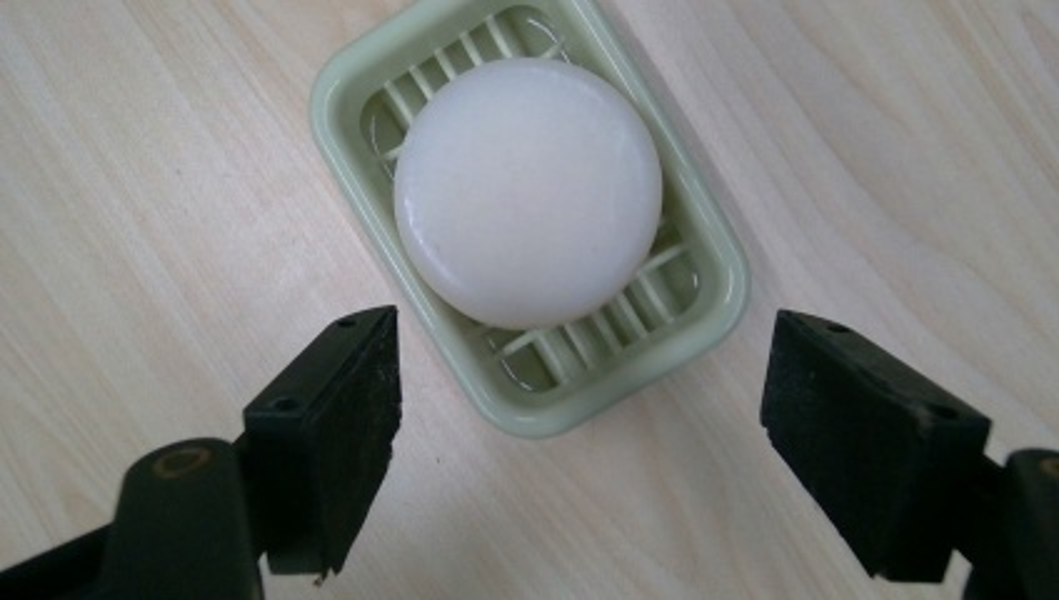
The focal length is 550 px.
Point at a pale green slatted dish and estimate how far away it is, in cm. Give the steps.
Position in the image: (708, 321)
Endpoints: (392, 275), (668, 114)
Span in pixels = √((668 - 392)² + (275 - 114)²) = 320 px
Real span ≈ 8.7 cm
Distance from the camera = focal length × real span / span in pixels = 550 × 8.7 / 320 = 15.0 cm
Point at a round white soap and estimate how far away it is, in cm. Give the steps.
Position in the image: (528, 188)
Endpoints: (432, 96), (623, 287)
Span in pixels = √((623 - 432)² + (287 - 96)²) = 270 px
Real span ≈ 6.5 cm
Distance from the camera = focal length × real span / span in pixels = 550 × 6.5 / 270 = 13.2 cm
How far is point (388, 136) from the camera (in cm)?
16.6
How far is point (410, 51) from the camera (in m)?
0.154
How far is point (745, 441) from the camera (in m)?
0.179
